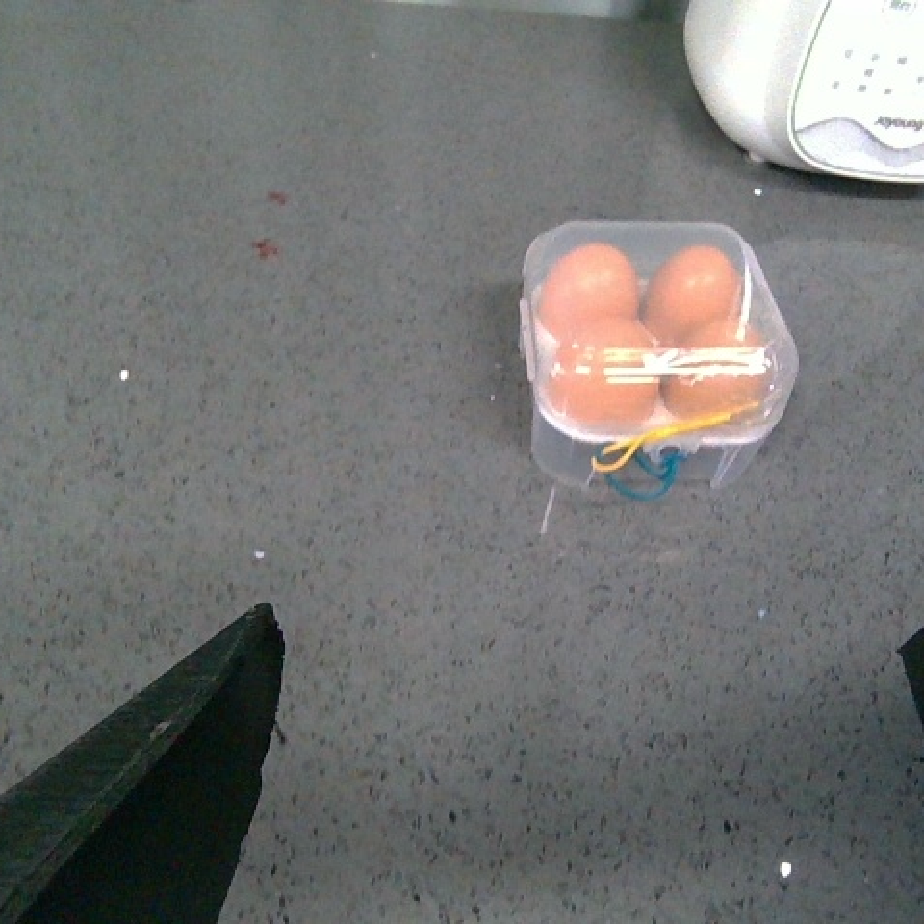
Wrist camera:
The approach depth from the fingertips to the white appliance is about 39 centimetres.
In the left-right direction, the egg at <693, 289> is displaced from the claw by 6 centimetres to the right.
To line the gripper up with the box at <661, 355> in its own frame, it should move 4 centimetres to the right and 3 centimetres down.
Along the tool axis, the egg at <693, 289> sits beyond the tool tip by 22 centimetres.
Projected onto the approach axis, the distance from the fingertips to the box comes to 18 centimetres.
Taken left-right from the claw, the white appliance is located 20 centimetres to the right.
